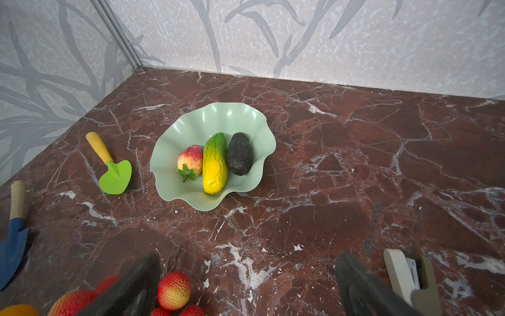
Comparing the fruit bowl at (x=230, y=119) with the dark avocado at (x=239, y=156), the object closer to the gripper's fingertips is the dark avocado.
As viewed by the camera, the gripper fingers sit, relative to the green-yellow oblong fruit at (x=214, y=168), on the right.
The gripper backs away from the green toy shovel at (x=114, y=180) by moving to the right.
